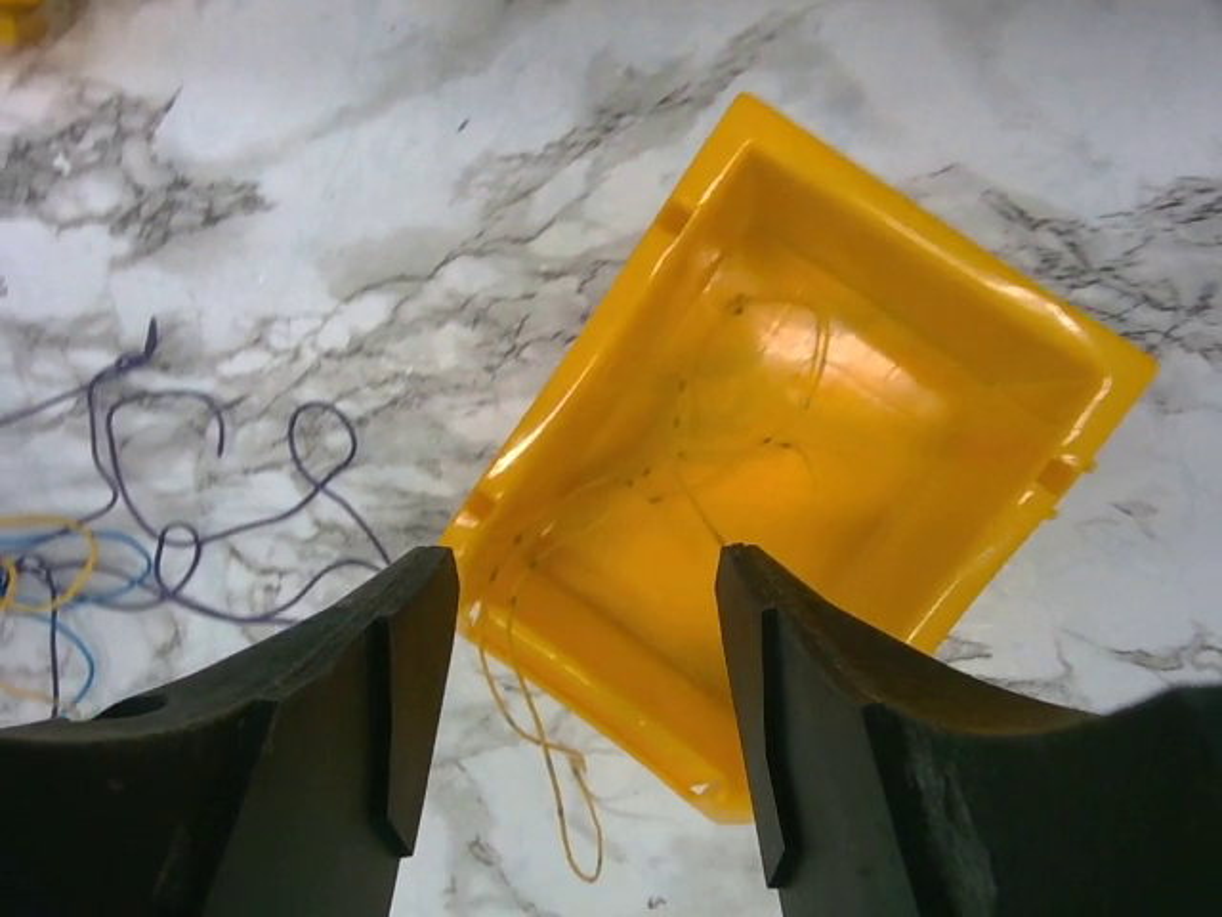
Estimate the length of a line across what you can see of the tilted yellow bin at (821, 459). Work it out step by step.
Physical size ≈ 17.8 cm
Edges: (609, 736), (950, 229)
Apparent size = √((950 - 609)² + (736 - 229)²) = 611 px
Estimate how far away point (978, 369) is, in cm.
23.1
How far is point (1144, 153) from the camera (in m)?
0.24
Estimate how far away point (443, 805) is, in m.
0.29
